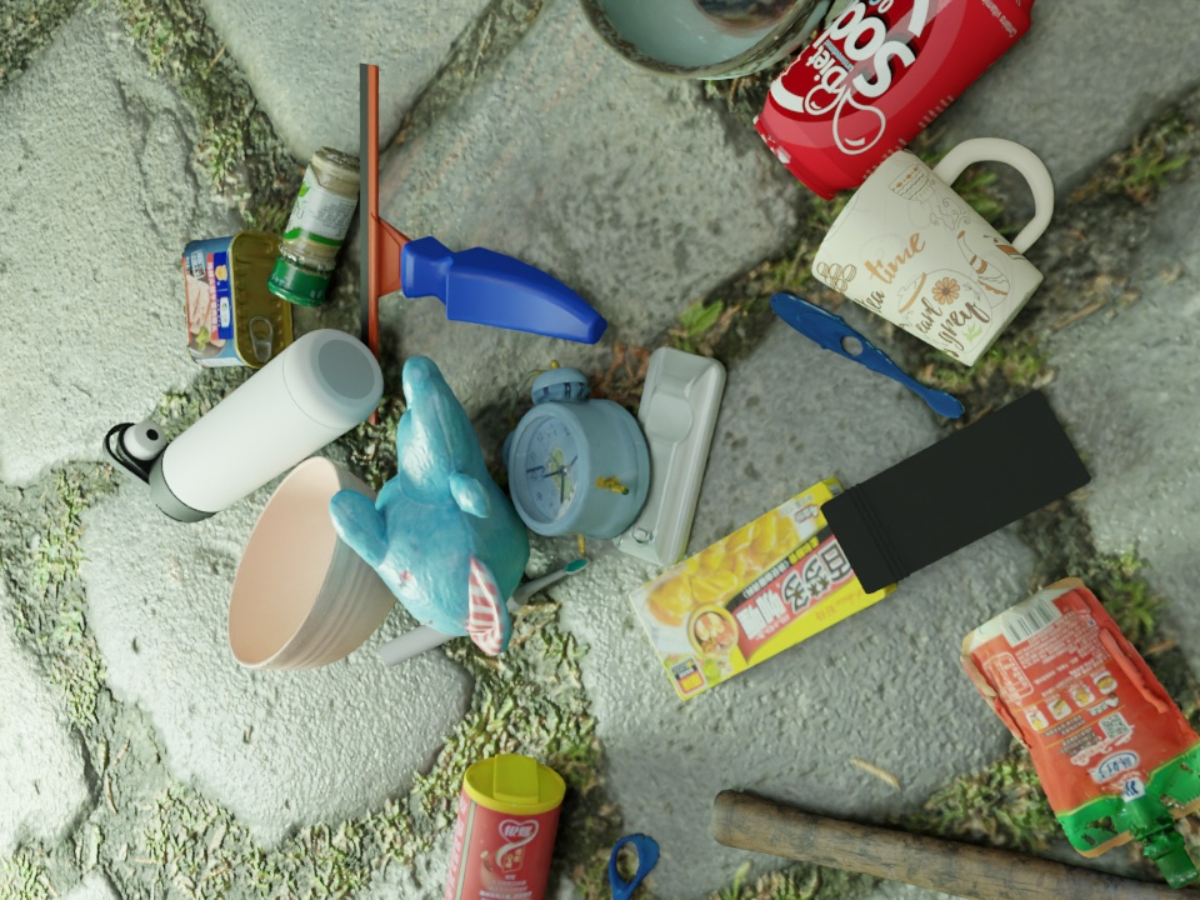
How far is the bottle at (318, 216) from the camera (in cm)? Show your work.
Endpoints: (343, 151), (289, 302)
True span ≈ 11.3 cm
Apparent span = √((343 - 289)² + (302 - 151)²) = 160 px
Focal length ≈ 1150 px
Distance from the camera = focal length × true span / apparent span = 1150 × 11.3 / 160 = 81.2 cm
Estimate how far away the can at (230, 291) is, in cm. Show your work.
Endpoints: (250, 231), (250, 367)
True span ≈ 10.1 cm
Apparent span = 367 - 231 = 136 px
Distance from the camera = focal length × true span / apparent span = 1150 × 10.1 / 136 = 85.4 cm
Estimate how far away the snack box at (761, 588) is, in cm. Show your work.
Endpoints: (631, 602), (842, 489)
True span ≈ 14.3 cm
Apparent span = √((842 - 631)² + (602 - 489)²) = 239 px
Distance from the camera = focal length × true span / apparent span = 1150 × 14.3 / 239 = 68.8 cm
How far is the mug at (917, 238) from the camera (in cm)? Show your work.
Endpoints: (1002, 138), (894, 324)
True span ≈ 11.3 cm
Apparent span = √((1002 - 894)² + (324 - 138)²) = 215 px
Distance from the camera = focal length × true span / apparent span = 1150 × 11.3 / 215 = 60.4 cm
